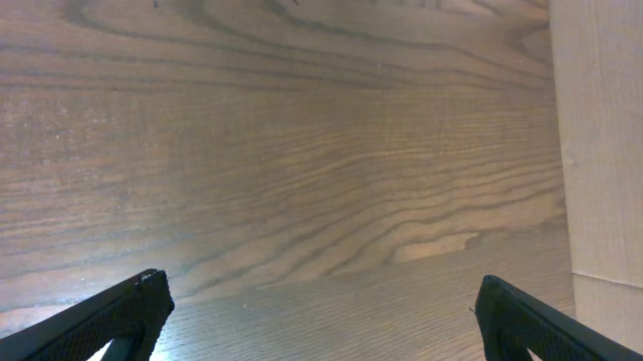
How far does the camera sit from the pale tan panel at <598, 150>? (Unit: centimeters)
Roughly 40.2cm
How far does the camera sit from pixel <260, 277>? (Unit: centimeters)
Roughly 31.1cm
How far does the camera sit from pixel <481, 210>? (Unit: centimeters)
Roughly 39.5cm
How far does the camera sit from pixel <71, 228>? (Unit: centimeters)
Roughly 26.4cm
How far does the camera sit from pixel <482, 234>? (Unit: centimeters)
Roughly 39.4cm
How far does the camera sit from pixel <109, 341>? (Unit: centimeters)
Roughly 7.3cm
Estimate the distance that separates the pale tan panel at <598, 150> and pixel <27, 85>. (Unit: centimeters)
Roughly 60.0cm
